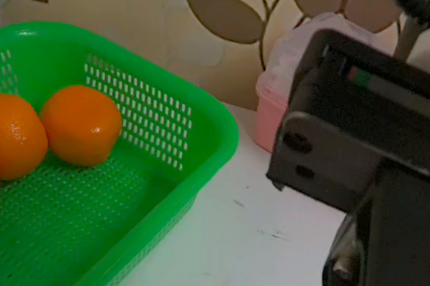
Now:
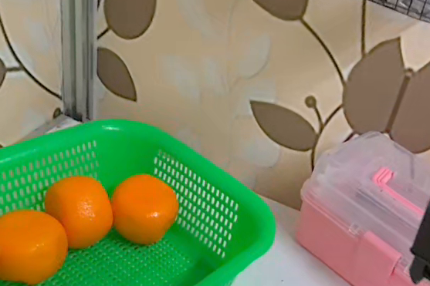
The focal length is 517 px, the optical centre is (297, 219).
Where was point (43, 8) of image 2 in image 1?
out of view
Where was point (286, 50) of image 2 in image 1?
out of view
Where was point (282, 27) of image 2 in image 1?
out of view
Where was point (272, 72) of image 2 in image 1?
out of view
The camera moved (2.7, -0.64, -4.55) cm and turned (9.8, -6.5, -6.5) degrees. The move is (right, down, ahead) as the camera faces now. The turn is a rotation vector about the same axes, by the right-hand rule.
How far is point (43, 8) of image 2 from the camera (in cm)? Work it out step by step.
In image 1: out of view, so can't triangulate
Estimated depth ~ 69.9 cm
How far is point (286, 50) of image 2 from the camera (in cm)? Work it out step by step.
In image 1: out of view, so can't triangulate
Estimated depth ~ 70.9 cm
